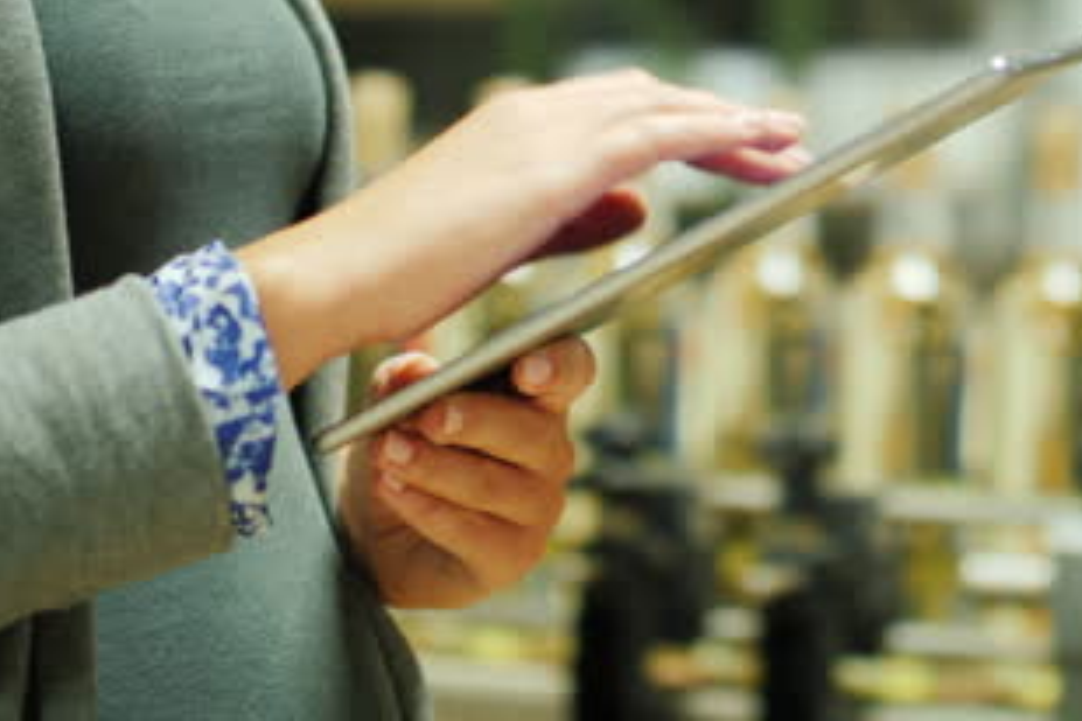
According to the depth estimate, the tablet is 0.77 m from the camera.
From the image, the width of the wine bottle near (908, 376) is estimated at 0.07 m.
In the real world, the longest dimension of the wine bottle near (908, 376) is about 0.27 m.
